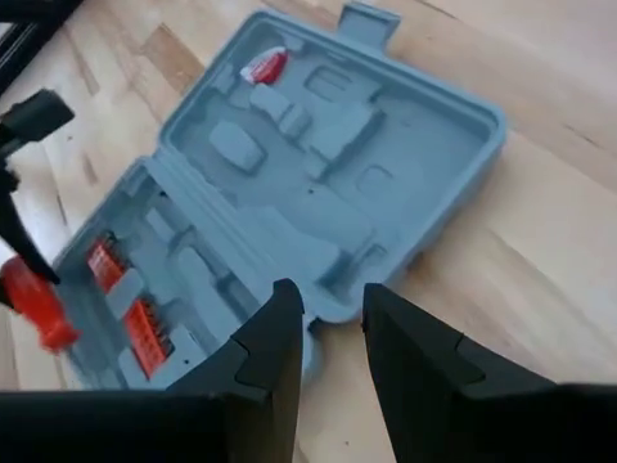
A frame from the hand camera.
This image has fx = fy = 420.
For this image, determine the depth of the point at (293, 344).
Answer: 7.5cm
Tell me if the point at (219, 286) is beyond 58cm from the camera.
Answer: no
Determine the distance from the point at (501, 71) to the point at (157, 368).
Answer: 24.4cm
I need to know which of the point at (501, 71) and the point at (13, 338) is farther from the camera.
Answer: the point at (13, 338)
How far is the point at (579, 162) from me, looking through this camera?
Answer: 18.7cm
